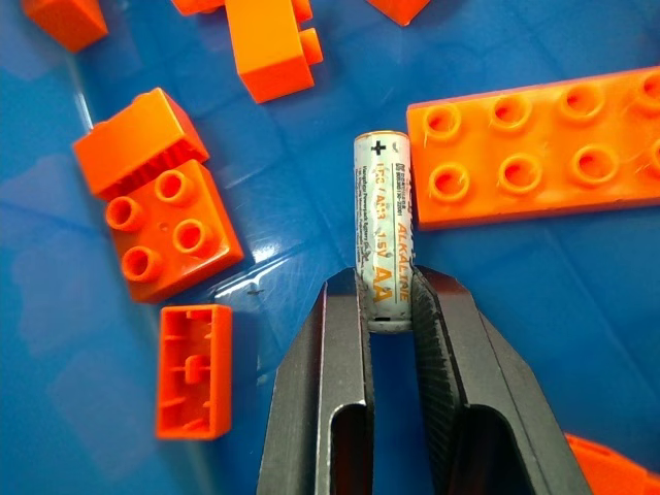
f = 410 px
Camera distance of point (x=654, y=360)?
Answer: Approximately 9.1 cm.
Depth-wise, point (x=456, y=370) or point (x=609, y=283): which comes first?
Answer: Point (x=456, y=370).
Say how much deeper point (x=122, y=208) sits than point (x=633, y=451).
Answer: Approximately 2.4 cm.
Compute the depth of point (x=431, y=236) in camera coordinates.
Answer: Approximately 10.7 cm.
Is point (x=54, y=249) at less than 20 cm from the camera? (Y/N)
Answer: Y.
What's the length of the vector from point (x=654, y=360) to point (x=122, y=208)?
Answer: Approximately 13.7 cm.
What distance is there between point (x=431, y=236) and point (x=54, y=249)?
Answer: Approximately 11.1 cm.
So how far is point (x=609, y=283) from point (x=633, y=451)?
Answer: Approximately 3.7 cm.
